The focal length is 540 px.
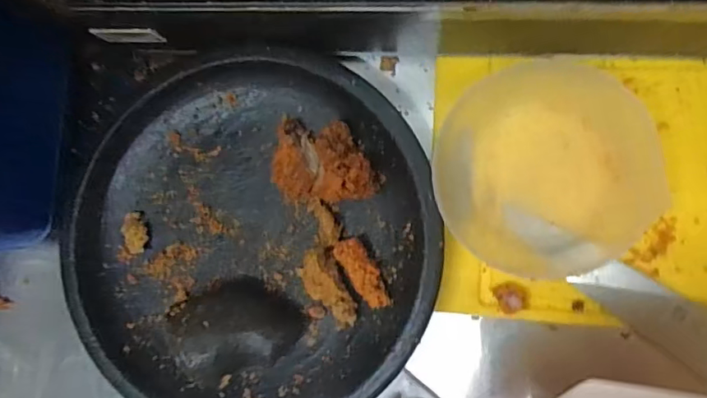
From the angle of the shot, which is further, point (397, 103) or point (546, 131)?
point (397, 103)

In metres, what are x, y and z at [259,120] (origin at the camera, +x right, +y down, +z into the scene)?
(-0.089, -0.074, 0.516)

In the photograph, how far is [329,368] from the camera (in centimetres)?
48.4

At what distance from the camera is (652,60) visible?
458mm

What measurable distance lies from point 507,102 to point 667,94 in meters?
0.14

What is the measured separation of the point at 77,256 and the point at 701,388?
0.56m

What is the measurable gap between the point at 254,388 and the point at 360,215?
18.2 cm

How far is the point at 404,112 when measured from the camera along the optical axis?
523 mm

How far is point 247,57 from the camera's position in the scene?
498mm

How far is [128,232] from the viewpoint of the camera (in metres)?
0.53

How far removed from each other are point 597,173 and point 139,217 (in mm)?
422

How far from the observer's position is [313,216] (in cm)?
50.3

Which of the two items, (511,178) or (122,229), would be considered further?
(122,229)

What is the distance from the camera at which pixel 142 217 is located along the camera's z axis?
0.53 meters

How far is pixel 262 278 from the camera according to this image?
51.3 cm

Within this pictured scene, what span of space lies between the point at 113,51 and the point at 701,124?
57.0 cm

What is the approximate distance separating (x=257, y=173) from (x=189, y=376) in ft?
0.62

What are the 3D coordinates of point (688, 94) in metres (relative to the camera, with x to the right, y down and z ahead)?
(0.286, -0.089, 0.446)

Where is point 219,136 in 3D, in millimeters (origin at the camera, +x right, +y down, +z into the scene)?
(-128, -60, 526)

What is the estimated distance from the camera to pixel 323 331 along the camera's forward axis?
0.49 m
